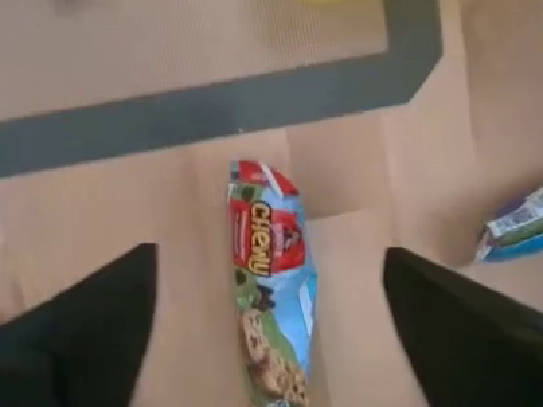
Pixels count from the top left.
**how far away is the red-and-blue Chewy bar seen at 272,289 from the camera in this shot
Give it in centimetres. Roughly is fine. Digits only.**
22

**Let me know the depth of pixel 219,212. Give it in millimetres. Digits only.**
235

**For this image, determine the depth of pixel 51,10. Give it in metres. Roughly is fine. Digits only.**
0.20

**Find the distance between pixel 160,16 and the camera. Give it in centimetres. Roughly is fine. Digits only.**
21

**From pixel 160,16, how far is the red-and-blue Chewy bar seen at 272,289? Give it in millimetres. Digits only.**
149

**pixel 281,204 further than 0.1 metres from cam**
yes

